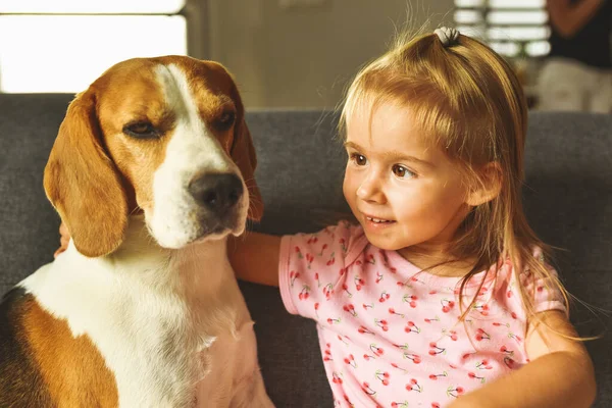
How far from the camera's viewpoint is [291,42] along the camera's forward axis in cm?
416

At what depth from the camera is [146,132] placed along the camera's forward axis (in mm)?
1109

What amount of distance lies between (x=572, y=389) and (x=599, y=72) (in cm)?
369

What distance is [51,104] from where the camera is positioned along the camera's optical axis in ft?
5.09

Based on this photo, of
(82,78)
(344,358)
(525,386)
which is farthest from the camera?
(82,78)

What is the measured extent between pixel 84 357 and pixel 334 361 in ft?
1.80

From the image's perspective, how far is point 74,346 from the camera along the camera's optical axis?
3.62ft

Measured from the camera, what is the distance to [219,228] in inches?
42.4

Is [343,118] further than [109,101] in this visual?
Yes

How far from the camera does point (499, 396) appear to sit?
1.05m

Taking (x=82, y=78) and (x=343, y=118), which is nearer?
(x=343, y=118)

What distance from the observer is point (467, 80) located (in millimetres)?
1204

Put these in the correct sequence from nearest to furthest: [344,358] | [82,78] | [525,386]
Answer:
[525,386] < [344,358] < [82,78]

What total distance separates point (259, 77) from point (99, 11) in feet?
3.42

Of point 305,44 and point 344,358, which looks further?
point 305,44

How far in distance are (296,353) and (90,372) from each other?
51 cm

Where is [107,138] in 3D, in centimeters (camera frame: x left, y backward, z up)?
(35, -113, 12)

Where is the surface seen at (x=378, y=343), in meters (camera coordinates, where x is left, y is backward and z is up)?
(-0.15, -1.29, -0.28)

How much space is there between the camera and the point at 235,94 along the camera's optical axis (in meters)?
1.28

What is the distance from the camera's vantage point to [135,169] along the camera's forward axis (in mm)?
1127

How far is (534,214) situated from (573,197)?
10 cm

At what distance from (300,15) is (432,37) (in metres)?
2.99

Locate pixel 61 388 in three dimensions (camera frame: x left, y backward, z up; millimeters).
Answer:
(425, -1109, -320)
